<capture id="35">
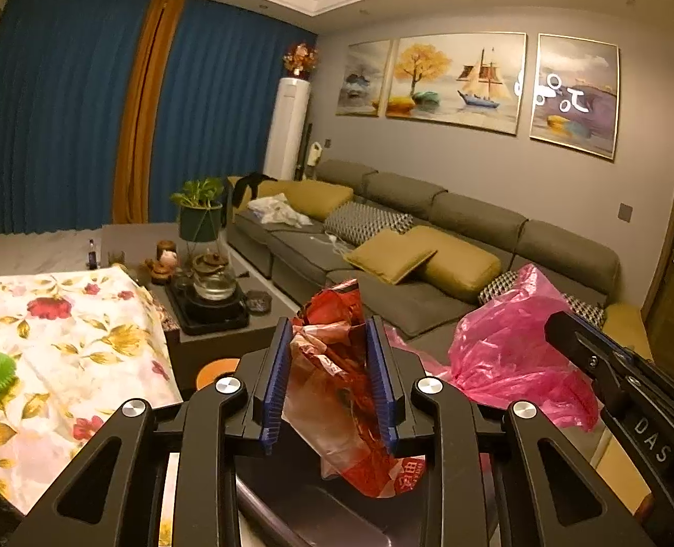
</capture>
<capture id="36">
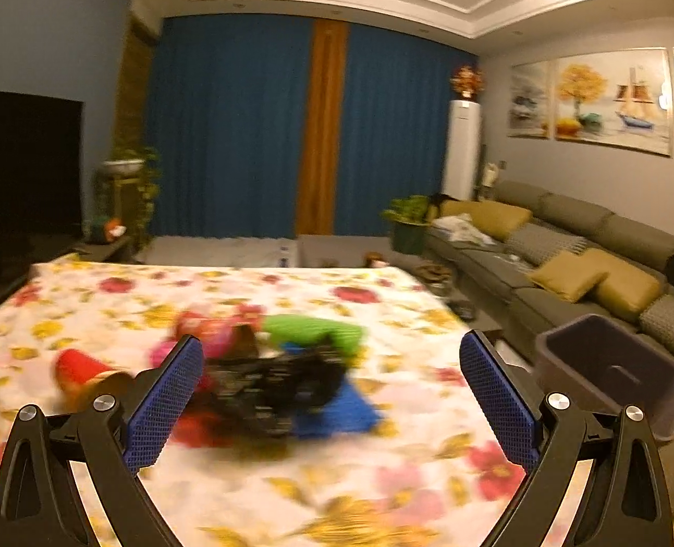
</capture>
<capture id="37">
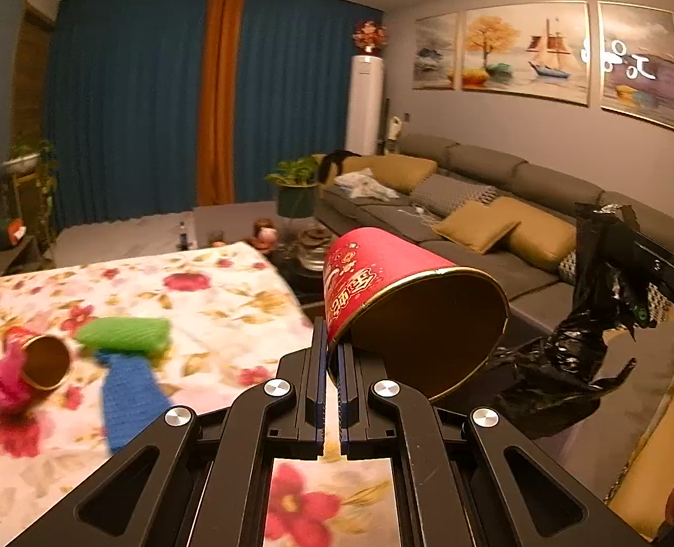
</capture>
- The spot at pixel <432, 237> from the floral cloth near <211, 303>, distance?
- The floral cloth near <211, 303> lies at a distance from the spot at pixel <432, 237> of about 5 feet.
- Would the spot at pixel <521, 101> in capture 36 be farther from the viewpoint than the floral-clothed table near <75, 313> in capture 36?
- yes
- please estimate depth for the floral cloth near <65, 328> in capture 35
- The floral cloth near <65, 328> in capture 35 lies at roughly 1 foot from the camera.
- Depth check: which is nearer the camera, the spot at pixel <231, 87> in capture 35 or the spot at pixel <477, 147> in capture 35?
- Of the spot at pixel <231, 87> in capture 35 and the spot at pixel <477, 147> in capture 35, the one in front from the camera's view is the spot at pixel <477, 147> in capture 35.
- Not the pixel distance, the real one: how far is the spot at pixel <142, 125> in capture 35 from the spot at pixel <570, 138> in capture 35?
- The direct distance between the spot at pixel <142, 125> in capture 35 and the spot at pixel <570, 138> in capture 35 works out to 11 feet.
